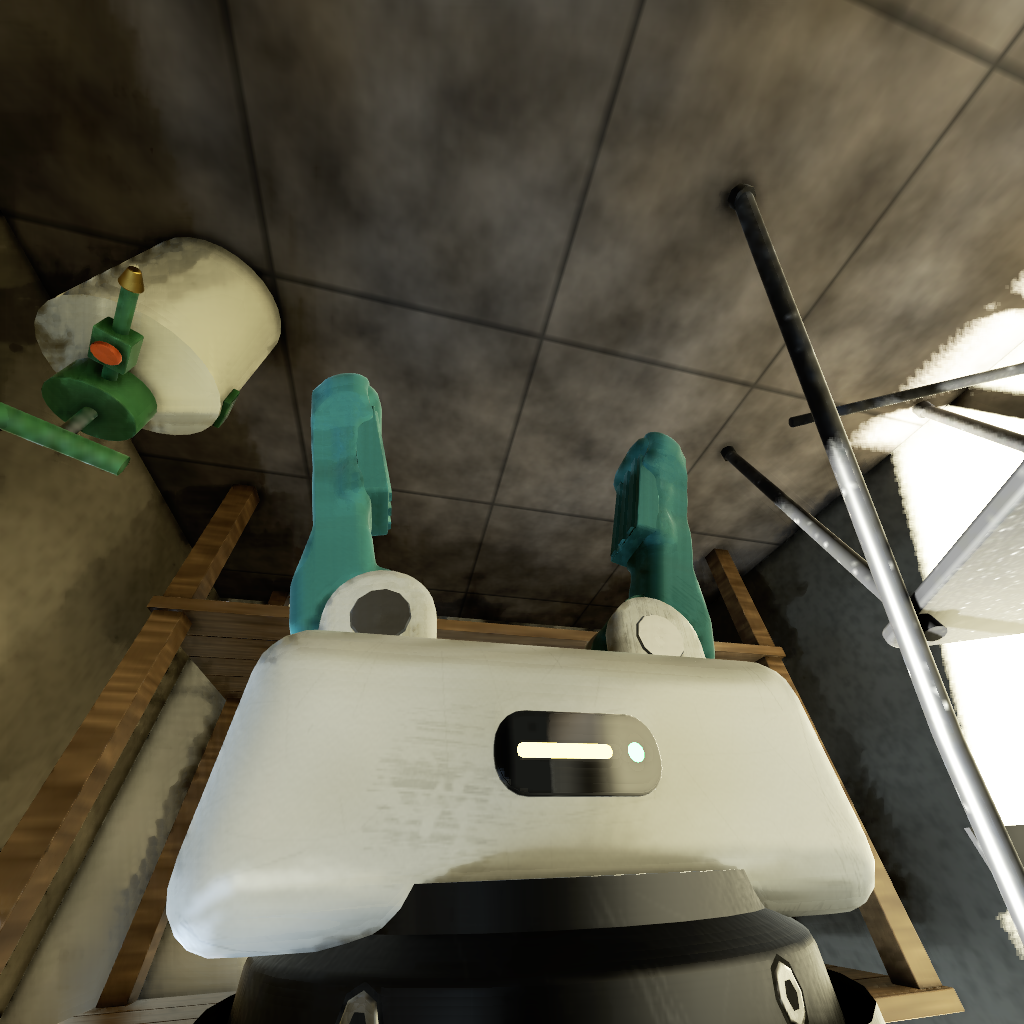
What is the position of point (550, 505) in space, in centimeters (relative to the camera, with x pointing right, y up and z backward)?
(9.1, 1.5, -93.9)

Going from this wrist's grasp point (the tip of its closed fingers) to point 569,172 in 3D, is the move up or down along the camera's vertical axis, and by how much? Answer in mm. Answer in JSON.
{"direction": "up", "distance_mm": 397}

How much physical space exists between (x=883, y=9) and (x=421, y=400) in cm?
70.1

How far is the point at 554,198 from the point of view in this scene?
20.18 inches

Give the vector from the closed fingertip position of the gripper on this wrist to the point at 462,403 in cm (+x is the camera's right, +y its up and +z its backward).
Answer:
(-8.9, 17.5, -60.9)

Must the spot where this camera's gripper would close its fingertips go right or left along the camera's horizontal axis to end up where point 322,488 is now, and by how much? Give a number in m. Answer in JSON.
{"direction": "left", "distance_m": 0.037}

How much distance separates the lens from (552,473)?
0.865 m

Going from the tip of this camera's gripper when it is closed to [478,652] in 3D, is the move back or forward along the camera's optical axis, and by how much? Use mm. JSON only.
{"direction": "back", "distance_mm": 71}

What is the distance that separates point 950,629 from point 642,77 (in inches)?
27.42

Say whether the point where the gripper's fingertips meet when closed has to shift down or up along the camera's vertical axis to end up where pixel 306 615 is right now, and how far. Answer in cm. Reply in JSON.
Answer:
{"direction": "down", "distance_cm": 4.0}

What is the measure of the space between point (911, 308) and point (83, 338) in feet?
3.594

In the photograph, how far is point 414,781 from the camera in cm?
3.9

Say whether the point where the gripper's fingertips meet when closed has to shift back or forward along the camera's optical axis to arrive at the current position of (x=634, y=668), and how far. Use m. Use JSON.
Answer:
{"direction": "back", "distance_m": 0.068}

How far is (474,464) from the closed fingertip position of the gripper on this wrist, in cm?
72.6

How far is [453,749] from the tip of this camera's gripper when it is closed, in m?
0.093

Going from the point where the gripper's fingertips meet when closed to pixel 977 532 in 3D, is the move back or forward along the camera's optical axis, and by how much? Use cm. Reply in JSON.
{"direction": "forward", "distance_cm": 20.0}

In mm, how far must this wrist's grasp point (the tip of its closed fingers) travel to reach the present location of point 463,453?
708

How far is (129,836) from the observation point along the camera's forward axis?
2.716 ft

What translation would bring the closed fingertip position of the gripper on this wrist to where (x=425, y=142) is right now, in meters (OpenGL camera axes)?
(-0.101, 0.411, -0.349)

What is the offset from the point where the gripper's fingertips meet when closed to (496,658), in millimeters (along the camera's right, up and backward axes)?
(-1, -42, 72)
